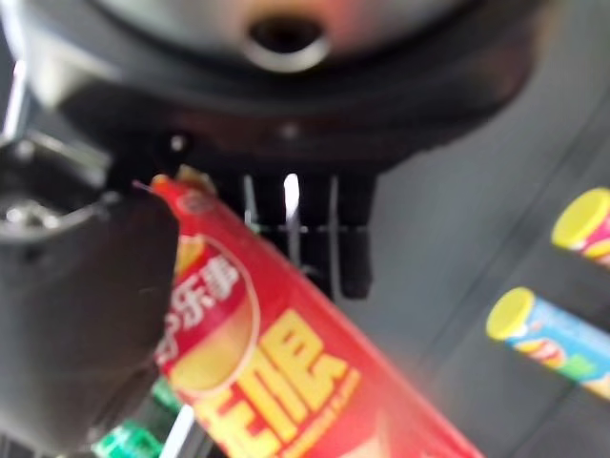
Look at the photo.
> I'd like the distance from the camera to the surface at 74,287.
around 53 mm
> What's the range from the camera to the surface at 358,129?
around 60 mm
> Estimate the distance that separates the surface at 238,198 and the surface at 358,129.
around 66 mm
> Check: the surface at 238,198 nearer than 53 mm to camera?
no
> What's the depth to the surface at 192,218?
around 85 mm
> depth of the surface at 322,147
around 64 mm
